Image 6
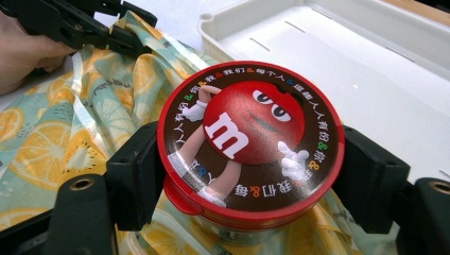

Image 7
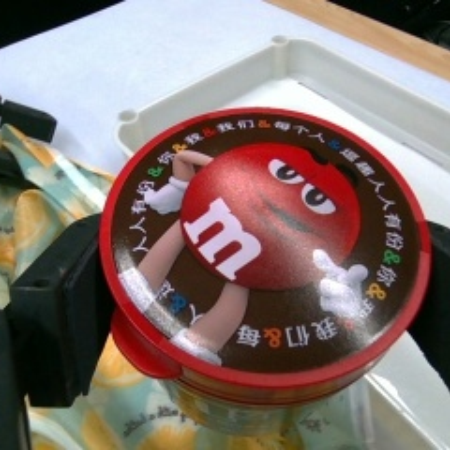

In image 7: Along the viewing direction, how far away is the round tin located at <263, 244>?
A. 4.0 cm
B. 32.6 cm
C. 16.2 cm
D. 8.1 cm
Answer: D
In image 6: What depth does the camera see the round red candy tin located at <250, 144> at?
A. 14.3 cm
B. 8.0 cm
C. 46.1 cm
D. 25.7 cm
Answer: B
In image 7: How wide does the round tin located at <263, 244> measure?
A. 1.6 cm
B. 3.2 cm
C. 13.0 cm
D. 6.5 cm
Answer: D
